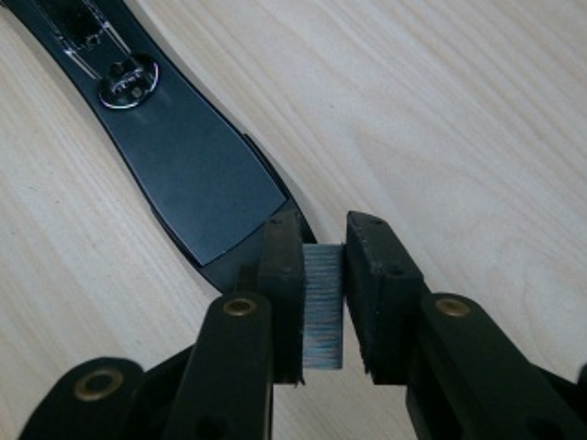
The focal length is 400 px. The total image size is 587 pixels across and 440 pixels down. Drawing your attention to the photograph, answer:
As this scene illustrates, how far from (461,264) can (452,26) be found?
106mm

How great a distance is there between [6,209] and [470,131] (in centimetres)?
20.8

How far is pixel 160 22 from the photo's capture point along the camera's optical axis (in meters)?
0.187

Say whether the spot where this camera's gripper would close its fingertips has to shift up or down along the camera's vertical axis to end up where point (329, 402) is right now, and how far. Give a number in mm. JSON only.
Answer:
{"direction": "down", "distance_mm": 65}

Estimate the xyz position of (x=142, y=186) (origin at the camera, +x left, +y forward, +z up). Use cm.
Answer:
(6.1, 15.9, 1.4)

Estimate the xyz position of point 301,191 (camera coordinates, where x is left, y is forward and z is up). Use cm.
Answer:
(-0.3, 17.0, 1.2)

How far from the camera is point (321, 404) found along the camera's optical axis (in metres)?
0.155

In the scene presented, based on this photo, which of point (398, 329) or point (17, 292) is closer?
point (398, 329)

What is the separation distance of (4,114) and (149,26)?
8.0cm

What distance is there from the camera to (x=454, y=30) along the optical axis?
17.8 centimetres

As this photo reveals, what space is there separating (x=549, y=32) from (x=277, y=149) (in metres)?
0.130

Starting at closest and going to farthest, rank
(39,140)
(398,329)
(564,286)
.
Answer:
1. (398,329)
2. (564,286)
3. (39,140)

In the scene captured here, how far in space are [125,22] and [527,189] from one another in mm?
186

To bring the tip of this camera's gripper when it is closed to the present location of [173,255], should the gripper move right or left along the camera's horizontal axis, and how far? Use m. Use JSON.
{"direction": "left", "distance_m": 0.058}

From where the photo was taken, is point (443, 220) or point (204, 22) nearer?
point (443, 220)

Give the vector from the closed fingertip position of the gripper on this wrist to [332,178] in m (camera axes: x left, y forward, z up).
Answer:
(-0.010, 0.057, 0.024)

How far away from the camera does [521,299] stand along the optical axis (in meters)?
0.158

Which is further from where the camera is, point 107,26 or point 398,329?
point 107,26

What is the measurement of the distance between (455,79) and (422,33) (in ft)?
0.085

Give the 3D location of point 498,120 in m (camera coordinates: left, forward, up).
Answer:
(-0.087, 0.170, 0.043)

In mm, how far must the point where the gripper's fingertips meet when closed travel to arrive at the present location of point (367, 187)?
64

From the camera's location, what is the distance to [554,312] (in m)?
0.156

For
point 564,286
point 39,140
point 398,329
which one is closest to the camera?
point 398,329

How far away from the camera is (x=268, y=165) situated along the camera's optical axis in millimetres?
159

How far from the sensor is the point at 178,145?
0.526ft

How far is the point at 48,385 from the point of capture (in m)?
0.163

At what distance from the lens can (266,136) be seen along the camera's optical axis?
0.175 meters
